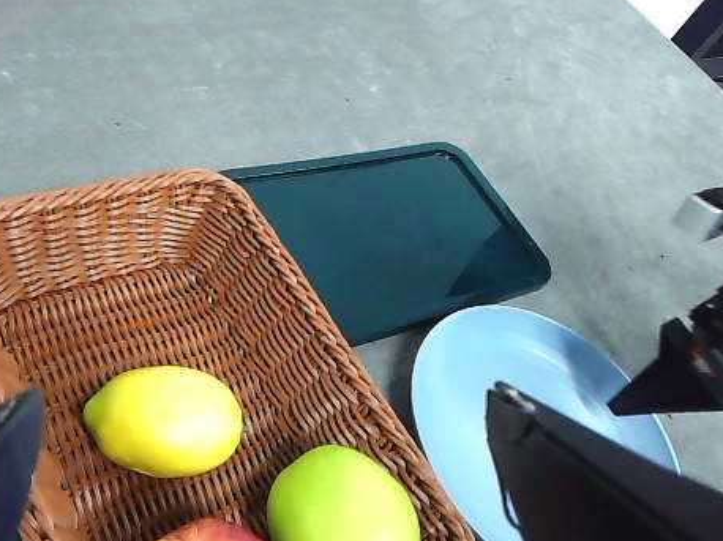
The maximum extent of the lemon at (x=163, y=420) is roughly 8 centimetres.
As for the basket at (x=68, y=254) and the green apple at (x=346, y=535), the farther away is the basket.
